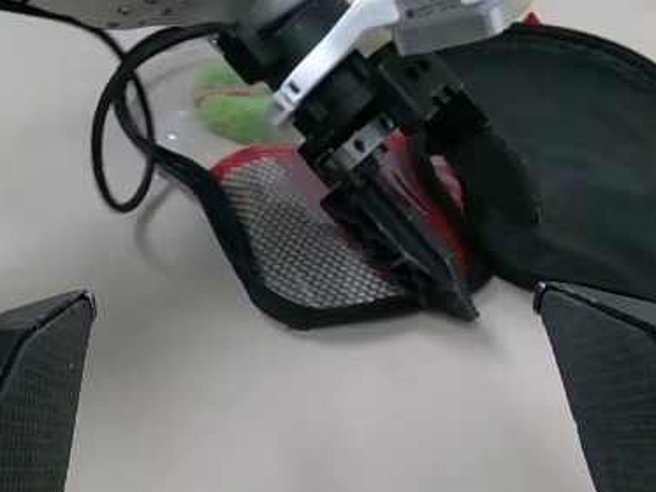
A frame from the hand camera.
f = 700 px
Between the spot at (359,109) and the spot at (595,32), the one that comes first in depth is the spot at (359,109).
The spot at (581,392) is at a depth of 9.8 cm.
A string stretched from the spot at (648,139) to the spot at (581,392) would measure 35.2 cm.
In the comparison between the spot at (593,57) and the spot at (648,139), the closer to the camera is the spot at (648,139).
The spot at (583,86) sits 44.8 cm from the camera.
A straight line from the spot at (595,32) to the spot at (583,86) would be 11.7 cm long.
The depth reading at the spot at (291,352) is 26.8 cm.
